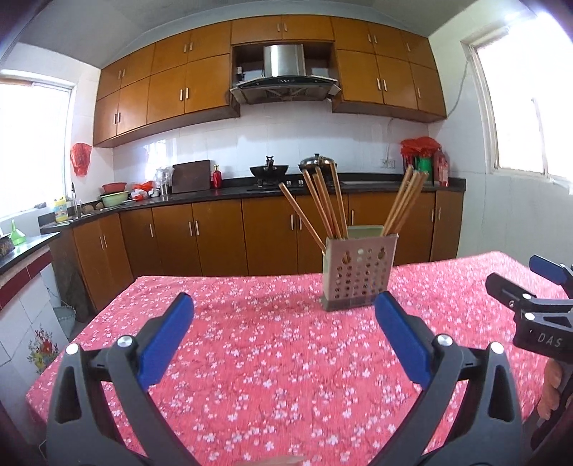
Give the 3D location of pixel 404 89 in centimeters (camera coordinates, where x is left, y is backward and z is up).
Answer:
(-105.9, -143.5, 128.4)

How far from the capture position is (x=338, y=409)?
0.185 m

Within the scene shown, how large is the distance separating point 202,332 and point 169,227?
1448 mm

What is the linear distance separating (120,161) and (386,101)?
284.2 cm

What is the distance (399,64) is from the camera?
136.1 centimetres

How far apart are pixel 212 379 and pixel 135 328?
19.8 centimetres

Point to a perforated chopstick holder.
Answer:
(359,274)

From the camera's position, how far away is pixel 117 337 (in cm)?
27.7

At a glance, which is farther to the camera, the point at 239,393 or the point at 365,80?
the point at 365,80

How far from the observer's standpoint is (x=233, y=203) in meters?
1.503

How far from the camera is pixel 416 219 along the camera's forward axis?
1534 millimetres

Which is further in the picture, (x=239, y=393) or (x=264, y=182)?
(x=264, y=182)

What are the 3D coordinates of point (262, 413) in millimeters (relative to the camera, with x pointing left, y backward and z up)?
(25, -187, -202)

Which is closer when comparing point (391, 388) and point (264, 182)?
point (391, 388)

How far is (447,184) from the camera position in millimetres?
1517

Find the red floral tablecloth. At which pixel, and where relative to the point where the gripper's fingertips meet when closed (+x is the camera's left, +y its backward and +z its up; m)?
(271, 358), offset (0.019, -0.148, -0.143)

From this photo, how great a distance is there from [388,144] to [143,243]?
246.2 centimetres

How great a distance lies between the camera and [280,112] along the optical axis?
185.6 centimetres

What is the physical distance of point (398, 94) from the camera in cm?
145.2
